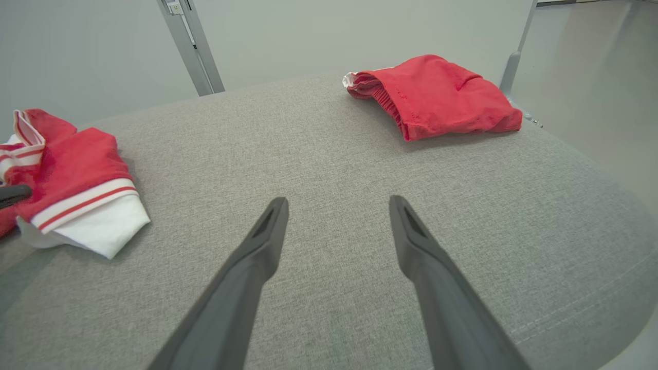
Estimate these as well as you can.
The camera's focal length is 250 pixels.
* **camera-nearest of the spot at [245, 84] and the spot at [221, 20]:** spot at [221, 20]
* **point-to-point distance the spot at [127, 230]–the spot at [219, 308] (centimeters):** 18.1
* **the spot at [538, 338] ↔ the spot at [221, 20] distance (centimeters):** 74.9
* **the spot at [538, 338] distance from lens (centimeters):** 15.4
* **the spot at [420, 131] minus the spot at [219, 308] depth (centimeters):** 17.1
